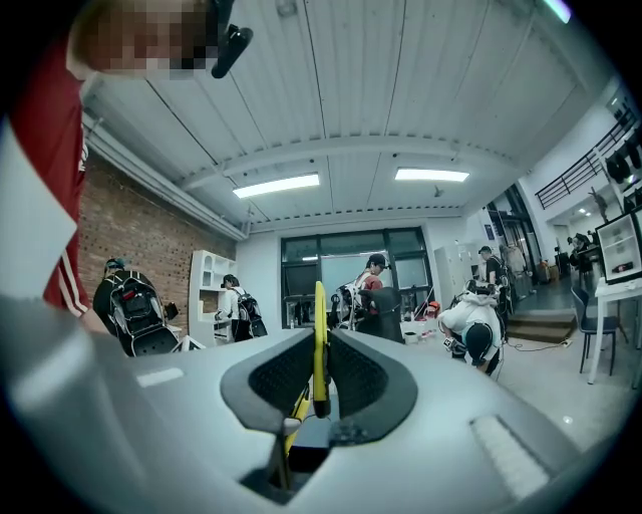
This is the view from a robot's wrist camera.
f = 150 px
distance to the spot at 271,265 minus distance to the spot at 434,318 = 1.00m.
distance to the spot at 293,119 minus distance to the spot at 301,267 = -2.23m.
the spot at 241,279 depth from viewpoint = 3.30m.
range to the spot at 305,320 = 3.19m.
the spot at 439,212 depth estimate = 2.97m.
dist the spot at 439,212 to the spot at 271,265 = 4.13m.
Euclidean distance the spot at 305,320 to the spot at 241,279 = 1.79m.
